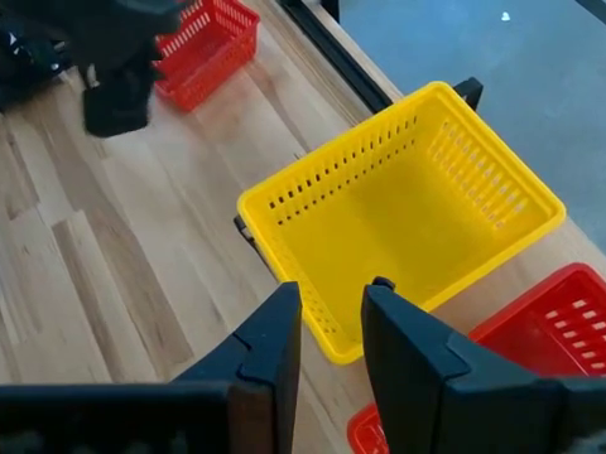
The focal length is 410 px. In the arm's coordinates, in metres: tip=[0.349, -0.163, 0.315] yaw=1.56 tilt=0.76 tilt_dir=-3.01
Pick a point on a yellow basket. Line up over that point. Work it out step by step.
Yellow basket: at (407, 216)
Going straight down, the gripper lands at: (342, 349)
Gap right in the picture ≈ 0.050 m
Gap up in the picture ≈ 0.100 m
Picture right, in the arm's axes = (cos(yaw), sin(yaw)) = (cos(1.56), sin(1.56)) = (0.011, 1.000)
Picture up, in the arm's axes = (-sin(yaw), cos(yaw)) = (-1.000, 0.011)
Move = gap right * picture right + gap up * picture up = 0.050 * (0.011, 1.000) + 0.100 * (-1.000, 0.011) = (-0.099, 0.051) m
New position = tip + move = (0.349, -0.163) + (-0.099, 0.051) = (0.250, -0.112) m
Distance to move = sqrt((-0.099)^2 + 0.051^2) = 0.111 m
Lined up before moving (within 0.02 m)? 0.111 >= 0.02, so no
